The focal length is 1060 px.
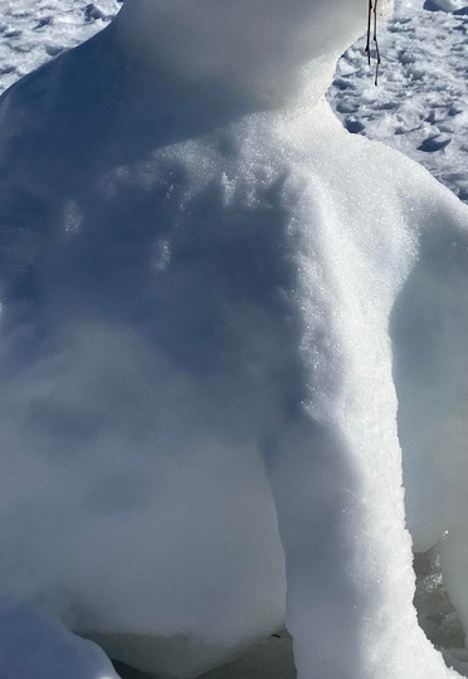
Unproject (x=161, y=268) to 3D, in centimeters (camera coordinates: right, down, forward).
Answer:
(-11, -10, 153)

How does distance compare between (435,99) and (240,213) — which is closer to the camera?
(240,213)

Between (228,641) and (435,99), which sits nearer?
(228,641)

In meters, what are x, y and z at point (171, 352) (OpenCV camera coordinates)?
(-0.09, 0.02, 1.52)

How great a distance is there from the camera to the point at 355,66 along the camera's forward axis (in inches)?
234

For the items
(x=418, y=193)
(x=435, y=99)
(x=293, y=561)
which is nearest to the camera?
(x=293, y=561)

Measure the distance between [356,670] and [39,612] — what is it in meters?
0.47

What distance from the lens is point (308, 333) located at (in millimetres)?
1493

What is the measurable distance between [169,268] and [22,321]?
0.22 m

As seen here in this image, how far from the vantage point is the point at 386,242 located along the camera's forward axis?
1.67 meters

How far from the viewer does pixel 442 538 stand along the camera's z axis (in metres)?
1.96

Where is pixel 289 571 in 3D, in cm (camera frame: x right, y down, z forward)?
(8, 32, 149)

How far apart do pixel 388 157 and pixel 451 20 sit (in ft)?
17.0

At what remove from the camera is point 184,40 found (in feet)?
5.34

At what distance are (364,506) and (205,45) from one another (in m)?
0.73

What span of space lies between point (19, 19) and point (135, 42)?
5.31 m

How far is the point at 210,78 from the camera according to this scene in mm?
1630

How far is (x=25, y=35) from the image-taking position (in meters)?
6.28

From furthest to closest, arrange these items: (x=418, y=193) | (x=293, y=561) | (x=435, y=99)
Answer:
(x=435, y=99) → (x=418, y=193) → (x=293, y=561)

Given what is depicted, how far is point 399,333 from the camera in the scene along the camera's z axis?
1.68 meters

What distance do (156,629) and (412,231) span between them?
74 cm

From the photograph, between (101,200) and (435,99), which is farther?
(435,99)

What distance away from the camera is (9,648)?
1.57 meters
